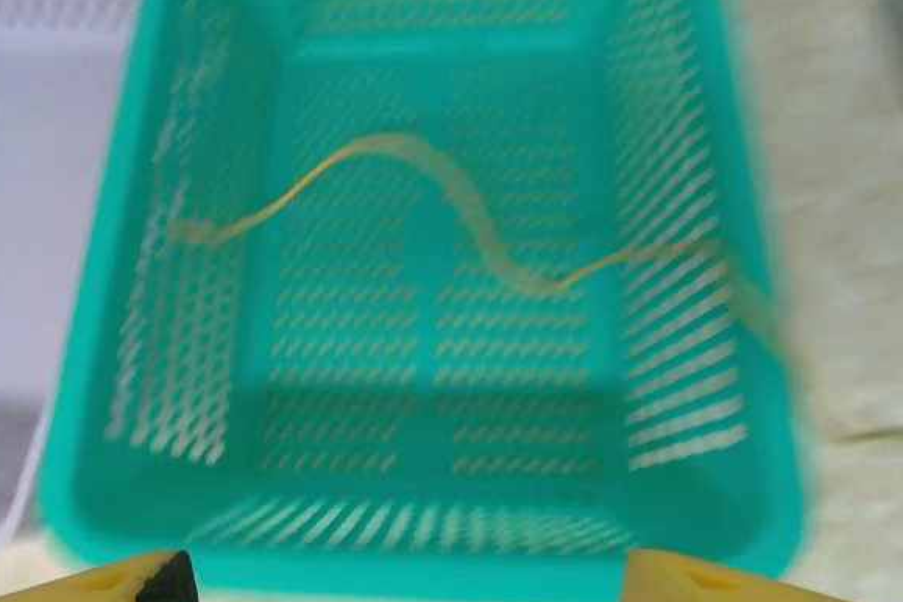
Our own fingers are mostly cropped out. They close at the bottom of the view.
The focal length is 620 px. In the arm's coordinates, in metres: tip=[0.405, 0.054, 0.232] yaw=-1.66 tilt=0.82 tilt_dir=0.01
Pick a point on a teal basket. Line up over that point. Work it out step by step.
Teal basket: pixel (315, 404)
Where the gripper would land: (444, 581)
Error right in the picture ≈ -0.069 m
Error up in the picture ≈ 0.088 m
Picture right, in the arm's axes = (cos(yaw), sin(yaw)) = (cos(-1.66), sin(-1.66)) = (-0.089, -0.996)
Picture up, in the arm's axes = (-sin(yaw), cos(yaw)) = (0.996, -0.089)
Move = error right × picture right + error up × picture up = -0.069 × (-0.089, -0.996) + 0.088 × (0.996, -0.089) = (0.094, 0.061) m
Goal = tip + move = (0.405, 0.054) + (0.094, 0.061) = (0.499, 0.115) m
Distance to move = √(0.094² + 0.061²) = 0.112 m
Lined up before moving (within 0.02 m)? 0.112 ≥ 0.02, so no
